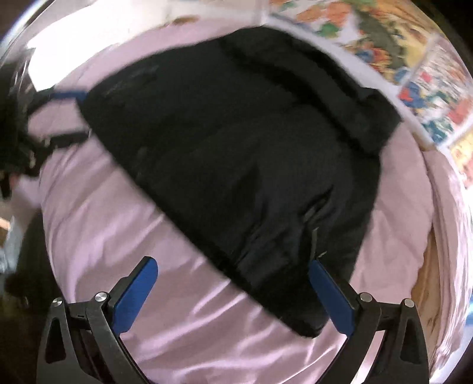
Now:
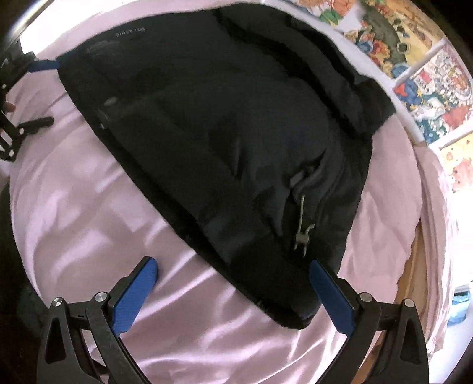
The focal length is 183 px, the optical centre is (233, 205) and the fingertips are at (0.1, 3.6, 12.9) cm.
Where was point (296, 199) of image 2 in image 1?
[309, 231]
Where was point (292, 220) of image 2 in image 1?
[306, 250]
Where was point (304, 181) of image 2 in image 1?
[317, 213]
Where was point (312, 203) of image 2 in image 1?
[323, 232]
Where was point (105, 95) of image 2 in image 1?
[135, 144]
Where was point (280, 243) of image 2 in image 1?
[296, 269]
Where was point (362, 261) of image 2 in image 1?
[373, 275]
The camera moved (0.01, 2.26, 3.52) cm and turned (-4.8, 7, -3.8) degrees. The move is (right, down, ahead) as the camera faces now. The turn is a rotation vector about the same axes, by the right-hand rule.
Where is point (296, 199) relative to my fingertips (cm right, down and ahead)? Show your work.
Match in image 1: (309, 231)
Lens distortion: too large to triangulate
Depth ≈ 16.4 cm
Right of the camera ≈ 5.9 cm
Down from the camera ≈ -0.5 cm
From the fingertips = (right, down, depth) - fingertips = (5.9, -0.5, 16.4) - (0.1, 3.6, 12.9) = (5.8, -4.1, 3.5) cm
If I closed now, would that point be between the fingertips? no
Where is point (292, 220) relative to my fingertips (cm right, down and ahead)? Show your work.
Match in image 1: (306, 250)
Lens distortion: too large to triangulate
Depth ≈ 16.2 cm
Right of the camera ≈ 5.5 cm
Down from the camera ≈ 1.4 cm
From the fingertips = (right, down, depth) - fingertips = (5.5, 1.4, 16.2) - (0.1, 3.6, 12.9) = (5.4, -2.2, 3.3) cm
If I closed now, would that point be between the fingertips? no
